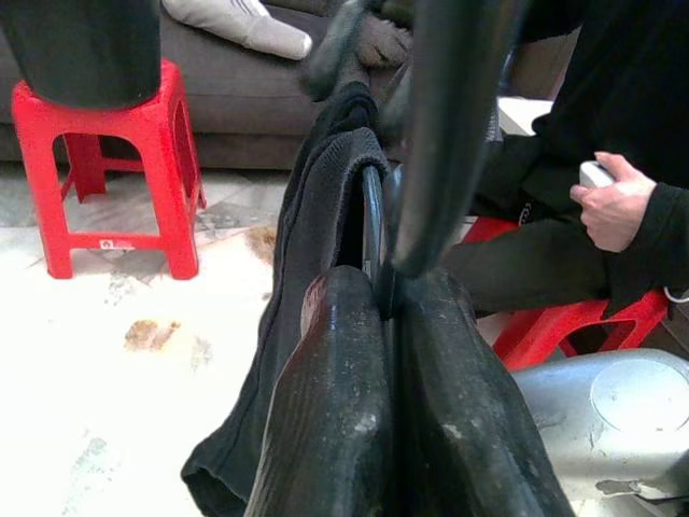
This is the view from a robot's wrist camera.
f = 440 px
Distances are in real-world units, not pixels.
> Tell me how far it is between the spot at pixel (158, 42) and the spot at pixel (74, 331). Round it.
59 cm
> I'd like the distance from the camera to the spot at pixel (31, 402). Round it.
78 cm
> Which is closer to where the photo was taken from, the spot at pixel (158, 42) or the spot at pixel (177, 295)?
the spot at pixel (158, 42)
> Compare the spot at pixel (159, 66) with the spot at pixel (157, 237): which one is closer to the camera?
the spot at pixel (159, 66)
